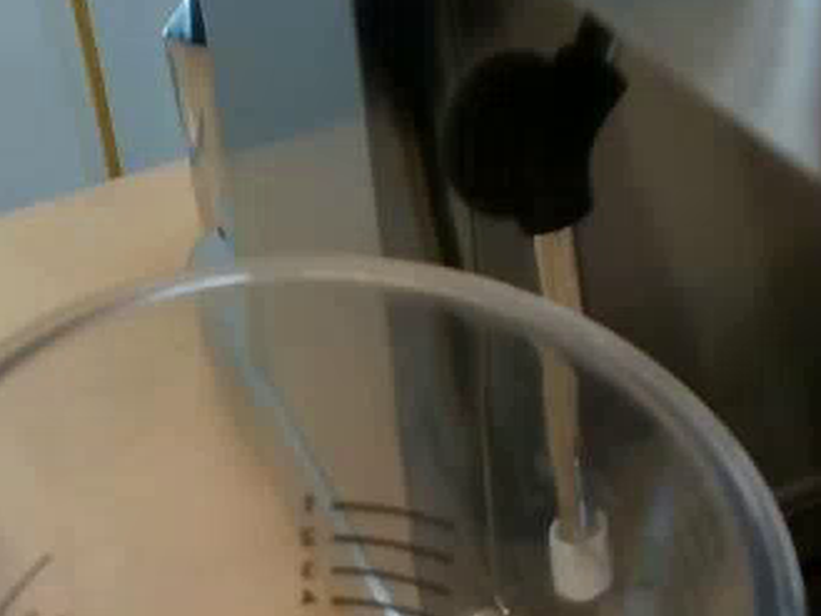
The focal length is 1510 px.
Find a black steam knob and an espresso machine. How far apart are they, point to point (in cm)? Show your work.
Black steam knob: at (525, 115), depth ~ 23.8 cm
Espresso machine: at (647, 36), depth ~ 16.3 cm
Offset in the image plane ~ 0.5 cm
Depth offset = 23.8 - 16.3 = 7.5 cm
Distance = sqrt(offset in the image plane**2 + depth offset**2) = sqrt(0.5**2 + 7.5**2) = 7.5 cm
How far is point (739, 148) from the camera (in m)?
0.272
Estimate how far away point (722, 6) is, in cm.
14.8
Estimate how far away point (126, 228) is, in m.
0.567
